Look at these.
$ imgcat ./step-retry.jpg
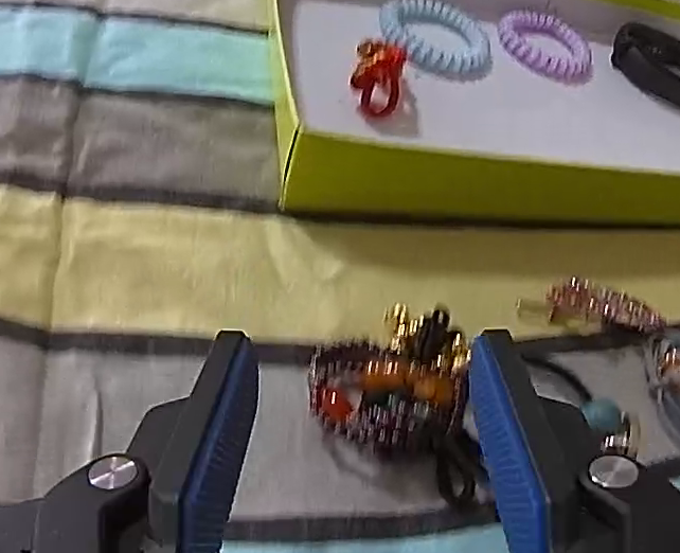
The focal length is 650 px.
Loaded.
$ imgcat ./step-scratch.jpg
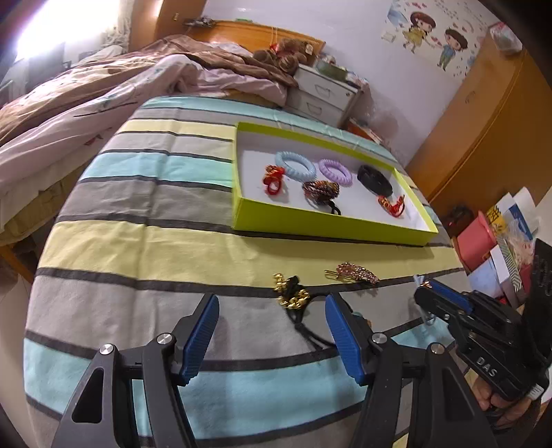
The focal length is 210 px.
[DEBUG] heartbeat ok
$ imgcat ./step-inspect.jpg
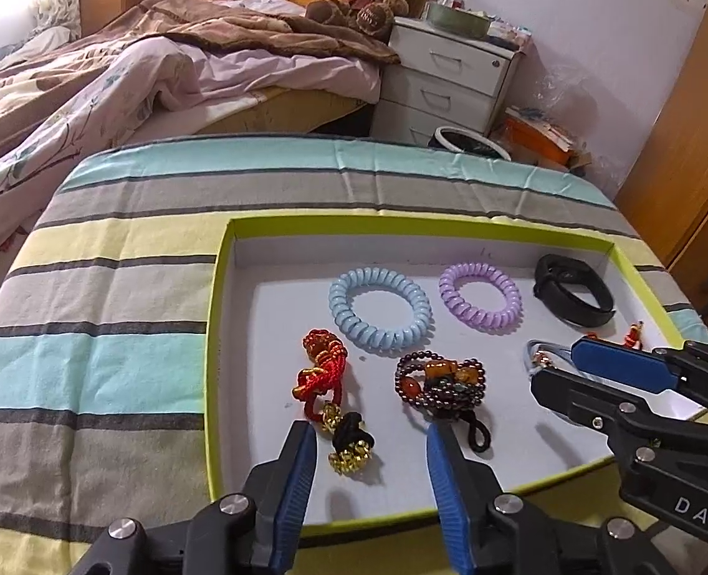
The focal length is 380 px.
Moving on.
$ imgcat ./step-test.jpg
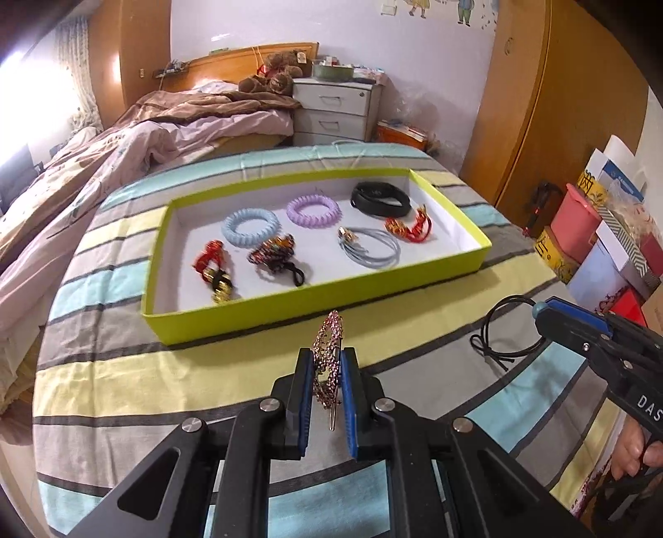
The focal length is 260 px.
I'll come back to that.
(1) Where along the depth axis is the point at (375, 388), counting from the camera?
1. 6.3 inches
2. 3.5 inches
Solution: 2
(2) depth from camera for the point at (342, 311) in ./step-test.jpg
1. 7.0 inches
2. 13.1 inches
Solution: 1
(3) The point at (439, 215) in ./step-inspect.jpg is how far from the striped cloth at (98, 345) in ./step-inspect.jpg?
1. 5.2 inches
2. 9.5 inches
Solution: 2
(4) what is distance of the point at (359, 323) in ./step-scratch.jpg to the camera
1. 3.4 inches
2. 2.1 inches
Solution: 1
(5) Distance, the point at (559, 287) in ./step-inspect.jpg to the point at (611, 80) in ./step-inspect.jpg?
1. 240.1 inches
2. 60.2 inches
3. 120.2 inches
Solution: 2
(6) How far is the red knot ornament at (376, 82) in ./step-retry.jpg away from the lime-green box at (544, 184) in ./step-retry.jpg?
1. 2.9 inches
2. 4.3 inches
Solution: 1
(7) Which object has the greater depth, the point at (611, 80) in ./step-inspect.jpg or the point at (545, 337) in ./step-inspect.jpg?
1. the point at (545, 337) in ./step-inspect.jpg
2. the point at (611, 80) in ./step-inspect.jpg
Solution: 2
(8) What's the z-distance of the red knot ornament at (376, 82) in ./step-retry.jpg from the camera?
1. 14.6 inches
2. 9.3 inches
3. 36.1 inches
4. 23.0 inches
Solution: 2
